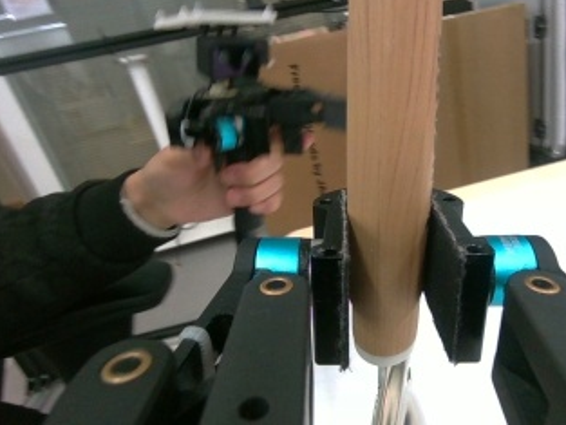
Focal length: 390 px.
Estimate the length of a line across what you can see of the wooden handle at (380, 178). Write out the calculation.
Physical size ~ 1.8 cm
Edge pixels: (348, 178), (431, 178)
Size in the image = 431 - 348 = 83 px
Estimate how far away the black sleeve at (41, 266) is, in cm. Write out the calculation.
Physical size ~ 10.8 cm
Edge pixels: (10, 208), (65, 310)
Size in the image = sqrt((65 - 10)**2 + (310 - 208)**2) = 116 px
Depth = focal length * physical size / size in the image = 390 * 10.8 / 116 = 36.3 cm
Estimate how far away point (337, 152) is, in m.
1.96
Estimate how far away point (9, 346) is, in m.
0.38
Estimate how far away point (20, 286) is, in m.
0.35
